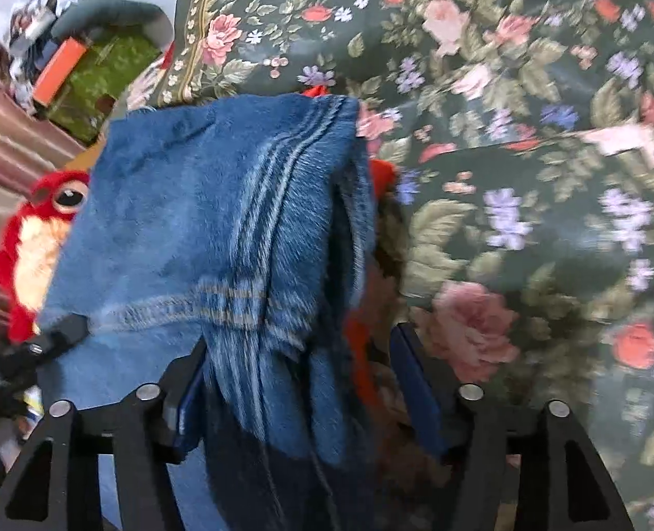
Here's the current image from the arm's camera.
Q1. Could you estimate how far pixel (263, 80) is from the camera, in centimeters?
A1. 21.1 centimeters

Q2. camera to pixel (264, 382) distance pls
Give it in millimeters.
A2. 84 millimeters

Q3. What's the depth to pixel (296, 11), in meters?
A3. 0.184 meters

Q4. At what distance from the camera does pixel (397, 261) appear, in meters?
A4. 0.147 meters

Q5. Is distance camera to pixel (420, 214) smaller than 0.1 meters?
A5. no

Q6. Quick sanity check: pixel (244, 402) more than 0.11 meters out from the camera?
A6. no

